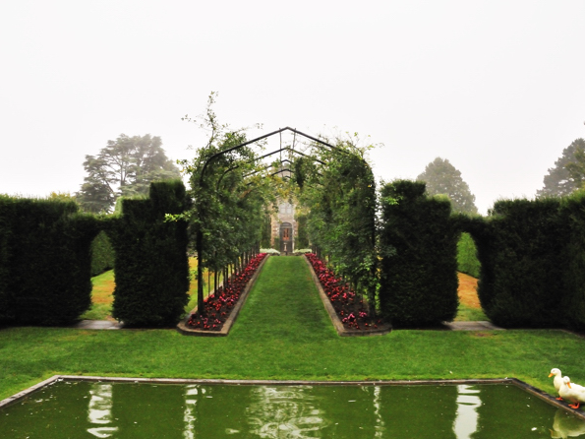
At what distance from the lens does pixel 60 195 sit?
32.6 metres

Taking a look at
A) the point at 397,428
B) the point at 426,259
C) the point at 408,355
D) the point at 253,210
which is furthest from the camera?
the point at 253,210

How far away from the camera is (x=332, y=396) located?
6.08 meters

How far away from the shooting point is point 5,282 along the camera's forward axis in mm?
10331

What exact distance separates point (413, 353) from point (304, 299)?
19.0 ft

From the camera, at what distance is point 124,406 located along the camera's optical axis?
5672mm

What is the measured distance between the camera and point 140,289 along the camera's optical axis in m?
10.4

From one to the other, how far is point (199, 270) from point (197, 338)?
181 cm

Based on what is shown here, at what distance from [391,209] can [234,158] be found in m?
4.49

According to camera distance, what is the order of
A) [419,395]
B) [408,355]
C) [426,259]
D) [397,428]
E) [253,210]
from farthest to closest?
[253,210], [426,259], [408,355], [419,395], [397,428]

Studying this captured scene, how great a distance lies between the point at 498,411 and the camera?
17.9ft

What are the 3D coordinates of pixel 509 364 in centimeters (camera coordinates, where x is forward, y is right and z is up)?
(756, 387, -258)

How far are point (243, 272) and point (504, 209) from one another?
39.0 ft

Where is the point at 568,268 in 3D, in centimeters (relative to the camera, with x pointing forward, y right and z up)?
(1010, 657, -116)

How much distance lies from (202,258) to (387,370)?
230 inches

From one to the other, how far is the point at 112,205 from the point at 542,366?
3914 cm

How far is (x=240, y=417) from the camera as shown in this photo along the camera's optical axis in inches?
205

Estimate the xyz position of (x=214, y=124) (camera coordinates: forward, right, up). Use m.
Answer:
(11.25, -2.06, 2.51)

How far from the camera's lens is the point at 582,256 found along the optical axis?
9542 mm

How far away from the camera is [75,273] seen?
422 inches

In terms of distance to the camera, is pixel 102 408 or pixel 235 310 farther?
pixel 235 310

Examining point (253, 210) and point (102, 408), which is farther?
point (253, 210)
